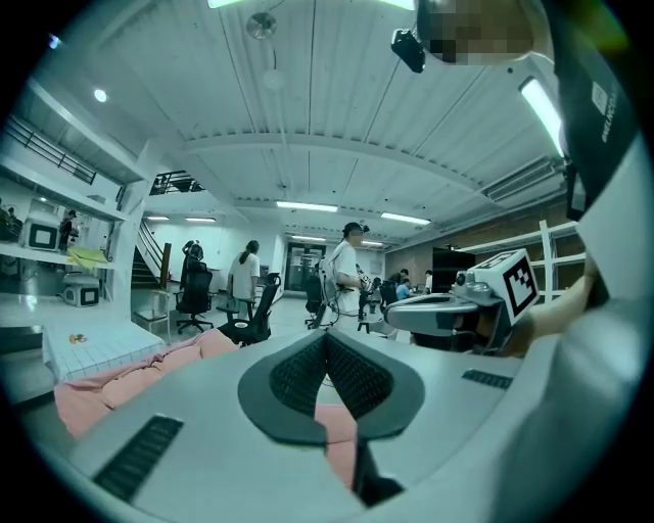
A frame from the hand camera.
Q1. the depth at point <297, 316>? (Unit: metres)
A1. 3.533 metres

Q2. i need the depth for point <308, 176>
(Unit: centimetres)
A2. 256.5 centimetres

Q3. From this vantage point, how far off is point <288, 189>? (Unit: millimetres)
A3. 3010 millimetres

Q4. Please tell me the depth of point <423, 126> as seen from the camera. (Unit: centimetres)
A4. 128.5 centimetres

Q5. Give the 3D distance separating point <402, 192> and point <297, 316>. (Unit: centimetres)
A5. 356.0 centimetres

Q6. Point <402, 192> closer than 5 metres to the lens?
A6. yes

